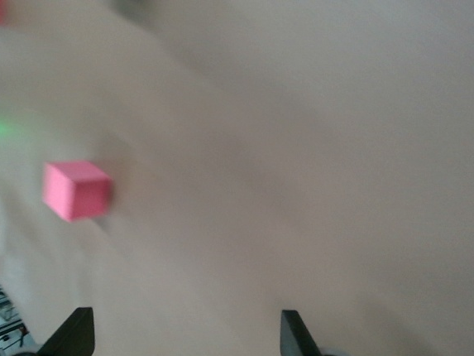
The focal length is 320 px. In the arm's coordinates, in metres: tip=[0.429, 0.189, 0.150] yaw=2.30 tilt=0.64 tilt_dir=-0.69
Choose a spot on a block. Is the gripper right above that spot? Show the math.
Block: at (78, 188)
Going straight down, the gripper lands at: (297, 237)
Error right in the image ≈ -0.262 m
Error up in the image ≈ 0.028 m
Image right, in the arm's axes = (cos(yaw), sin(yaw)) = (cos(2.30), sin(2.30)) = (-0.666, 0.746)
Image up, in the arm's axes = (-sin(yaw), cos(yaw)) = (-0.746, -0.666)
Move = error right × image right + error up × image up = -0.262 × (-0.666, 0.746) + 0.028 × (-0.746, -0.666) = (0.154, -0.214) m
New position = tip + move = (0.429, 0.189) + (0.154, -0.214) = (0.583, -0.025) m
Length of the move = √(0.154² + (-0.214)²) = 0.264 m
Lined up (within 0.02 m)? 0.264 ≥ 0.02, so no
